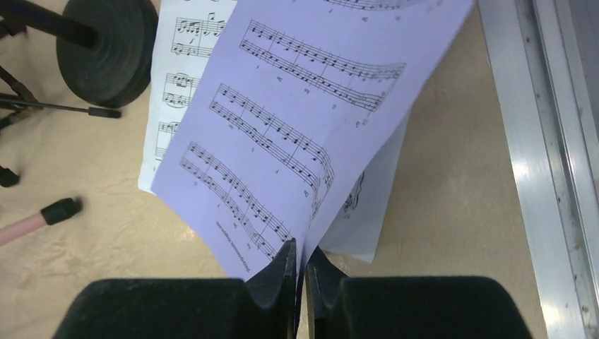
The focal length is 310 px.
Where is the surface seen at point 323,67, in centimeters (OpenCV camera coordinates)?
(1.3, -7.1, 20.5)

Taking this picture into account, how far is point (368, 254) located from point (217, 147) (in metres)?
0.137

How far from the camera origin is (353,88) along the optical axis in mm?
197

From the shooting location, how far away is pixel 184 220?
0.253 meters

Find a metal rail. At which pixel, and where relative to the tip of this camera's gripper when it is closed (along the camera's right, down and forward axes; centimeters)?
(543,177), offset (14.3, -3.3, 3.3)

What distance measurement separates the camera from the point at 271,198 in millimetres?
220

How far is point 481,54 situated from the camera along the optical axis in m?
0.180

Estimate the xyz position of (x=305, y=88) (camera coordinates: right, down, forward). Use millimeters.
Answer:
(0, -58, 210)

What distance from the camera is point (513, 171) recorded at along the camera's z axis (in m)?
0.181

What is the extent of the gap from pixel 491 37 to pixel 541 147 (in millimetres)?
73

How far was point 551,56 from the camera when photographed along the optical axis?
0.601 ft

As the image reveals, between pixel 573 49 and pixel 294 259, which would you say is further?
pixel 573 49

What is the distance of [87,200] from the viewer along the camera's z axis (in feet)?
0.960

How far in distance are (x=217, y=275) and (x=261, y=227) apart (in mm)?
62

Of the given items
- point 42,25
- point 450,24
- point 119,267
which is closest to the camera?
point 450,24

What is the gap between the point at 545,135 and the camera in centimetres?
18.1

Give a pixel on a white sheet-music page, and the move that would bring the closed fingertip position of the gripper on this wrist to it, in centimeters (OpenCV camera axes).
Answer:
(282, 127), offset (-1.3, -6.8, 7.0)

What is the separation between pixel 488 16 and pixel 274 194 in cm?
17.6

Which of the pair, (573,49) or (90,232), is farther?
(90,232)
